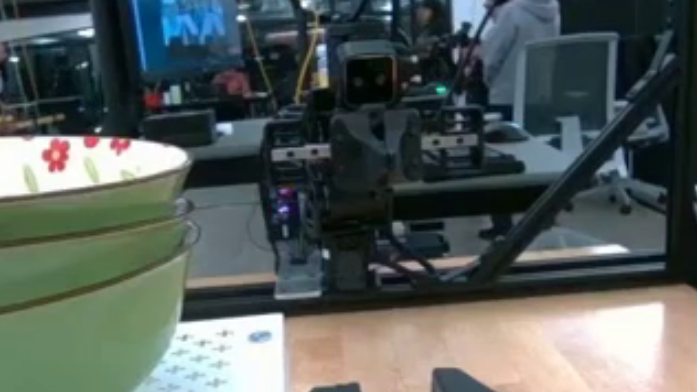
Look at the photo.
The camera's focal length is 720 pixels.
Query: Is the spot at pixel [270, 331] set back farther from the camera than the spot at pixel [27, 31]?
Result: no
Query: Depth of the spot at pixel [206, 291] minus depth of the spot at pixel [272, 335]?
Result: 56.1 centimetres
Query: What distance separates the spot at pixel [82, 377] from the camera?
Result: 17.0 centimetres
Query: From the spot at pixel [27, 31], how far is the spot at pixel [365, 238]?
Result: 562.1 centimetres
